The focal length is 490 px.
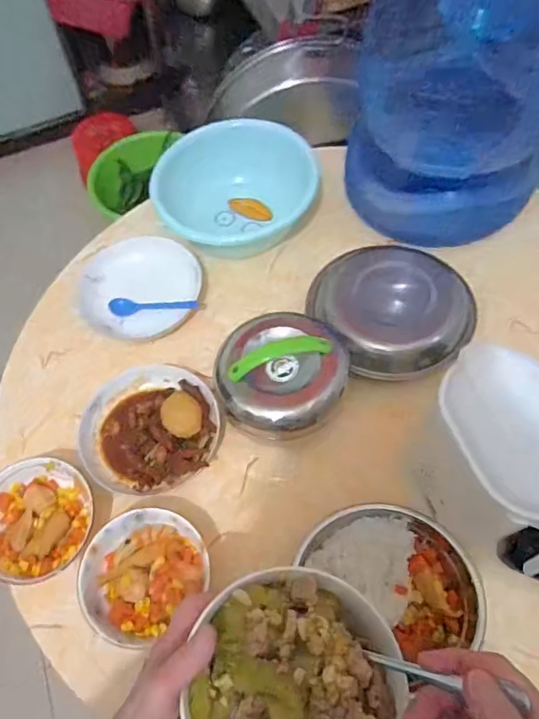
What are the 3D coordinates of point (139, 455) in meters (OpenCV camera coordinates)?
(-0.160, 0.118, 0.571)

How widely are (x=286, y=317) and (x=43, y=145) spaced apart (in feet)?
6.41

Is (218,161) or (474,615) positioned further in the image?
(218,161)

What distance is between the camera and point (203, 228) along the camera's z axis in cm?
78.2

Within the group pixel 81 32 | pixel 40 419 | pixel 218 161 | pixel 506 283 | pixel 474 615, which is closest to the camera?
pixel 474 615

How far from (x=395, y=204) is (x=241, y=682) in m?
0.66

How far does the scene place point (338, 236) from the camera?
0.77 metres

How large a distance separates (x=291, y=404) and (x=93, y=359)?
0.31 meters

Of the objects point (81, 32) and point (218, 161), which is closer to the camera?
point (218, 161)

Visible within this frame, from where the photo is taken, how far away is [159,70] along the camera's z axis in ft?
7.37

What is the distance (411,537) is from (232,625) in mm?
237

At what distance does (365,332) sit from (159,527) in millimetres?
350

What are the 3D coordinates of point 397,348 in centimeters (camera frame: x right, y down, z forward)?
(15.4, -0.9, 63.1)

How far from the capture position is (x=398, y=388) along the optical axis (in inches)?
23.28

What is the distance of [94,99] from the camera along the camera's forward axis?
2.27 m

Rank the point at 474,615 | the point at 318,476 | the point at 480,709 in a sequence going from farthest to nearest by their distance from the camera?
1. the point at 318,476
2. the point at 474,615
3. the point at 480,709

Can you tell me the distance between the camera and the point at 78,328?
69.6cm

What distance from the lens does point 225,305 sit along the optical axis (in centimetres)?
71.6

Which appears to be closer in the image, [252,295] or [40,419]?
[40,419]

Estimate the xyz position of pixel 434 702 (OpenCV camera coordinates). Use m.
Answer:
(0.098, 0.203, 0.268)

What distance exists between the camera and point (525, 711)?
24.0 cm

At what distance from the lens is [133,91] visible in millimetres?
2281

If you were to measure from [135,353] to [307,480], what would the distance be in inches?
11.85
